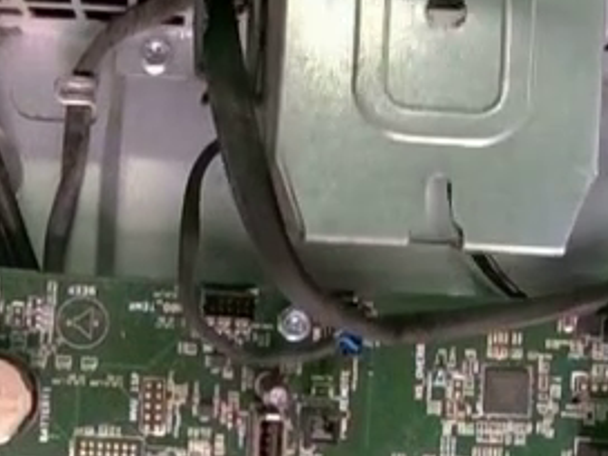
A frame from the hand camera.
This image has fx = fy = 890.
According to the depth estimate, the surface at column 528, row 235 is fourteen centimetres from the camera.
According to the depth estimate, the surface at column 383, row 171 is thirteen centimetres from the camera.
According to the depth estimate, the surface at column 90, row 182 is twenty-two centimetres from the camera.
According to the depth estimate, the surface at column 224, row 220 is twenty-three centimetres from the camera.
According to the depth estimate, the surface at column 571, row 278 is twenty-four centimetres from the camera.
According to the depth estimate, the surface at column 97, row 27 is twenty-two centimetres from the camera.
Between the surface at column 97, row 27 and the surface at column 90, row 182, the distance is four centimetres.
